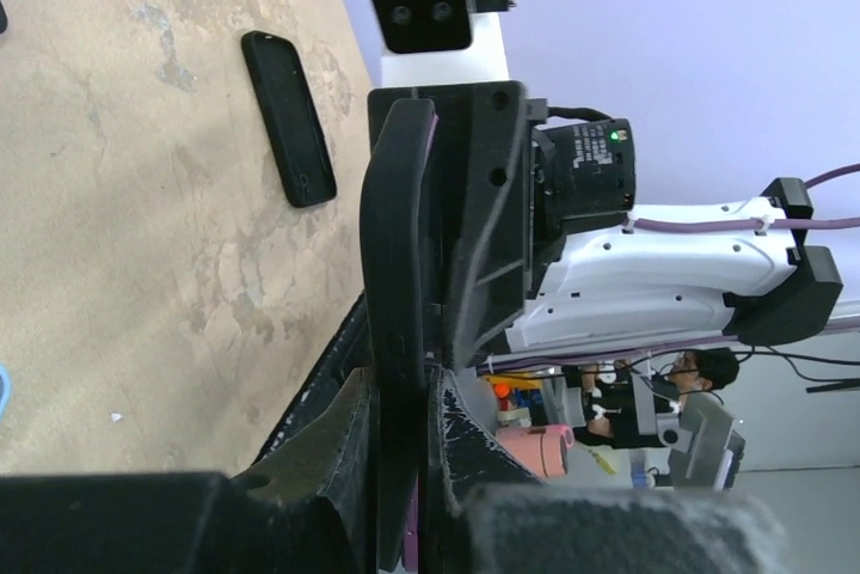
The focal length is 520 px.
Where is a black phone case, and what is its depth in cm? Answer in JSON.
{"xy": [276, 74], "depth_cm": 45.2}
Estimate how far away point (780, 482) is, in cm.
296.8
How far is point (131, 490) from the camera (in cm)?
3.2
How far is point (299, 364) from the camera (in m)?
0.429
